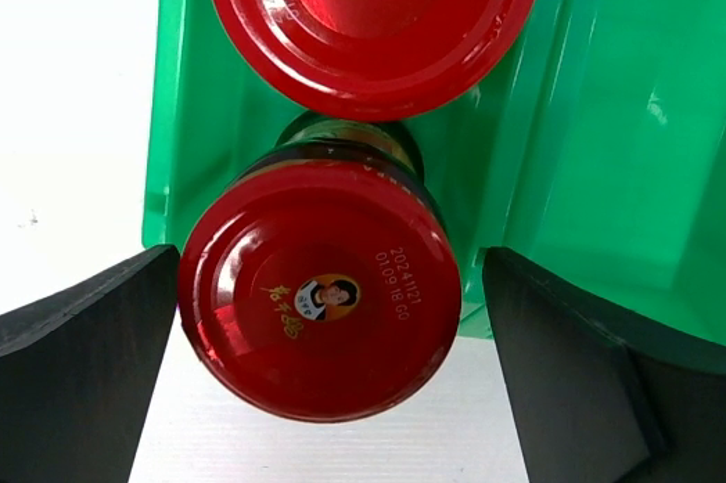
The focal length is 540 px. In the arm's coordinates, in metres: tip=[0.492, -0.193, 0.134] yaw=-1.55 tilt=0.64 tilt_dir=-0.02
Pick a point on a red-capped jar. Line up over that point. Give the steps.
Red-capped jar: at (322, 291)
Spot straight below the gripper: (331, 256)
Error right in the image ≈ -0.001 m
Error up in the image ≈ 0.002 m
Image right, in the arm's axes = (cos(yaw), sin(yaw)) = (cos(-1.55), sin(-1.55)) = (0.021, -1.000)
Image up, in the arm's axes = (-sin(yaw), cos(yaw)) = (1.000, 0.021)
Move = error right * image right + error up * image up = -0.001 * (0.021, -1.000) + 0.002 * (1.000, 0.021) = (0.002, 0.001) m
New position = tip + move = (0.492, -0.193) + (0.002, 0.001) = (0.494, -0.192) m
Distance to move = sqrt(0.002^2 + 0.001^2) = 0.002 m
Lined up already (within 0.02 m)? 0.002 < 0.02, so yes
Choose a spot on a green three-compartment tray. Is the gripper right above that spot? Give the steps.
Green three-compartment tray: at (626, 152)
Spot straight below the gripper: (331, 256)
Error right in the image ≈ 0.132 m
Error up in the image ≈ 0.012 m
Image right, in the arm's axes = (cos(yaw), sin(yaw)) = (cos(-1.55), sin(-1.55)) = (0.021, -1.000)
Image up, in the arm's axes = (-sin(yaw), cos(yaw)) = (1.000, 0.021)
Move = error right * image right + error up * image up = 0.132 * (0.021, -1.000) + 0.012 * (1.000, 0.021) = (0.015, -0.132) m
New position = tip + move = (0.492, -0.193) + (0.015, -0.132) = (0.507, -0.325) m
Distance to move = sqrt(0.015^2 + (-0.132)^2) = 0.133 m
Lined up (within 0.02 m)? 0.133 >= 0.02, so no
